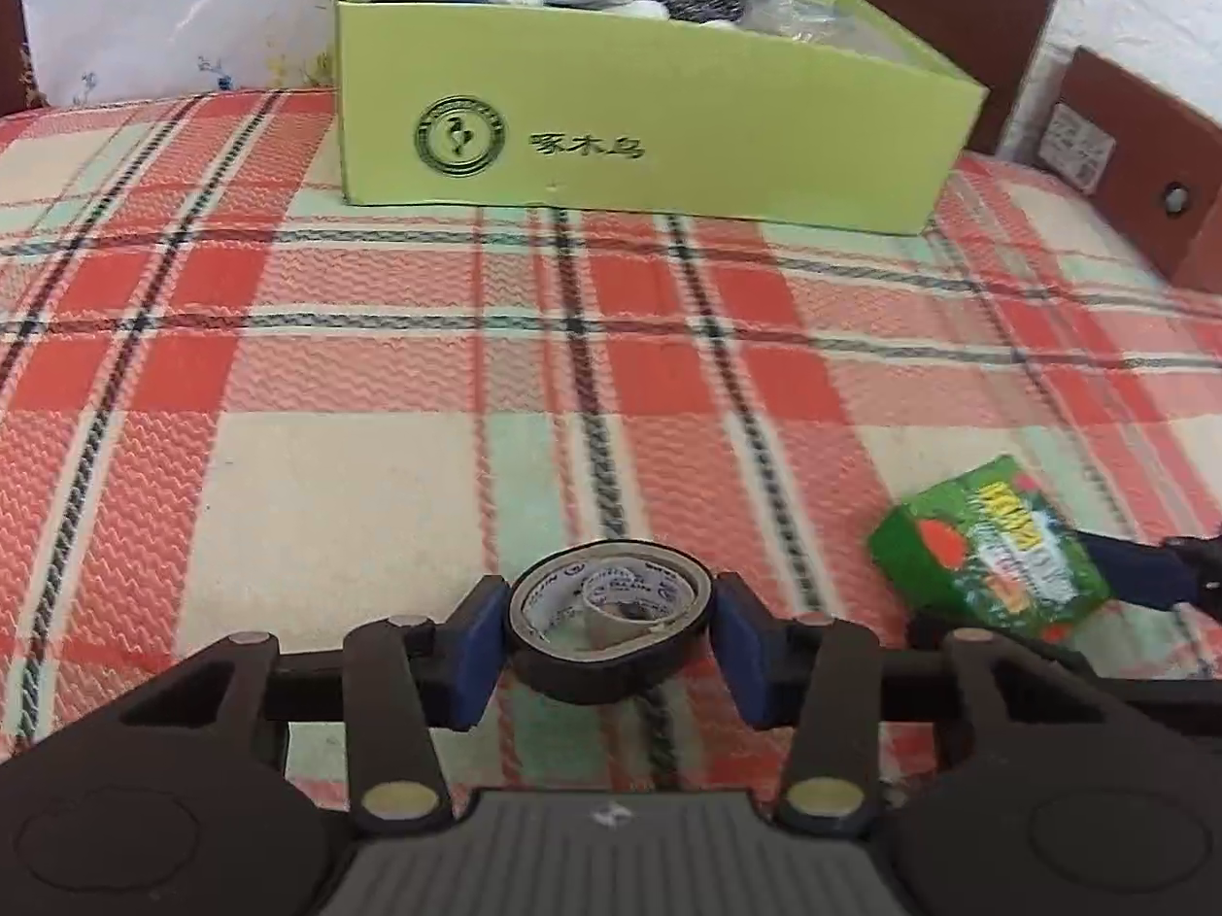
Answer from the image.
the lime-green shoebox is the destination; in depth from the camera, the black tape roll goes farther
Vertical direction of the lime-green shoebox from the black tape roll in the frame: up
